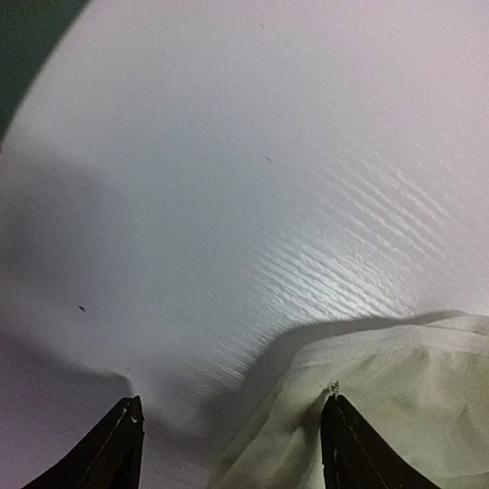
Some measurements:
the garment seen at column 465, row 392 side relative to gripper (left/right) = right
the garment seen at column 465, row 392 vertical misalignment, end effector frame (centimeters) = down by 1.6
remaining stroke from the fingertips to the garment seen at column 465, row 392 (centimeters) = 1.1
